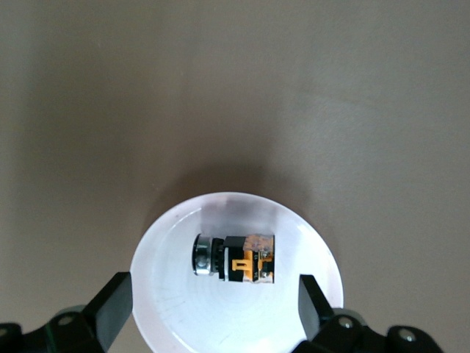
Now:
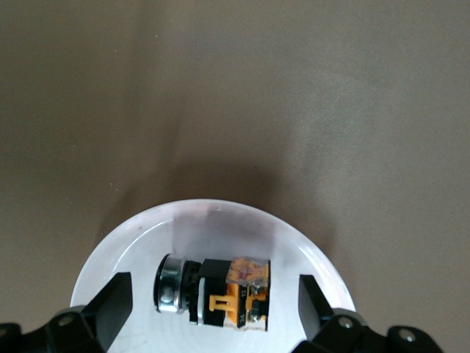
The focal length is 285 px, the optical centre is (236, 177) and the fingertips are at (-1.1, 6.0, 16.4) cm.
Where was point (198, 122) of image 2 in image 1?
[216, 136]
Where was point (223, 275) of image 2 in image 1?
[241, 245]
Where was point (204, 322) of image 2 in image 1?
[229, 279]
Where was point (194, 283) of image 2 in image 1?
[221, 251]
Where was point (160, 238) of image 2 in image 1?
[192, 222]
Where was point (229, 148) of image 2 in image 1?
[240, 153]
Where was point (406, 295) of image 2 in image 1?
[376, 256]
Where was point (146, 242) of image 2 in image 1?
[182, 226]
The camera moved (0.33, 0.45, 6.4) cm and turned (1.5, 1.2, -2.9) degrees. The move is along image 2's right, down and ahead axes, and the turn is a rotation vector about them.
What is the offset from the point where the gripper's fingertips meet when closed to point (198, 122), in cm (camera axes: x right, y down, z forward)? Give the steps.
In image 1: (216, 136)
Lens distortion: small
With the camera's turn undone = (216, 136) rotated by (-1.5, -1.2, 2.9) degrees = (212, 142)
Parallax in y = 142 - 122 = 20 px
Pixels from centre = 142 - 177 = -35 px
Depth = (focal length · move down - pixels from centre · move ahead) / parallax = (285 · 0.45 - (-35) · 6.4) / 20 = (128.25 - (-224)) / 20 = 352.25 / 20 = 17.6 cm
Right of the camera = (x - centre x) · depth / focal length = (198 - 236) · 17.6 / 285 = -2.3 cm
Down from the camera = (y - centre y) · depth / focal length = (122 - 177) · 17.6 / 285 = -3.4 cm
From the fingertips = (right, down, depth) - fingertips = (-2.3, -3.4, 17.6) - (-1.1, 6.0, 16.4) = (-1.2, -9.4, 1.2) cm
Between the fingers? no
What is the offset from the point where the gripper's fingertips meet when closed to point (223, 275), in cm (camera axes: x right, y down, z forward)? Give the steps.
In image 1: (241, 245)
Lens distortion: small
With the camera's turn undone = (241, 245) rotated by (-1.5, -1.2, 2.9) degrees = (231, 253)
Parallax in y = 253 - 275 = -22 px
Pixels from centre = 253 - 177 = 76 px
Depth = (focal length · move down - pixels from centre · move ahead) / parallax = (285 · 0.45 - 76 · 6.4) / (-22) = (128.25 - 486.4) / (-22) = -358.15 / (-22) = 16.3 cm
Right of the camera = (x - centre x) · depth / focal length = (223 - 236) · 16.3 / 285 = -0.7 cm
Down from the camera = (y - centre y) · depth / focal length = (275 - 177) · 16.3 / 285 = 5.6 cm
From the fingertips = (right, down, depth) - fingertips = (-0.7, 5.6, 16.3) - (-1.1, 6.0, 16.4) = (0.4, -0.4, -0.1) cm
Between the fingers? yes
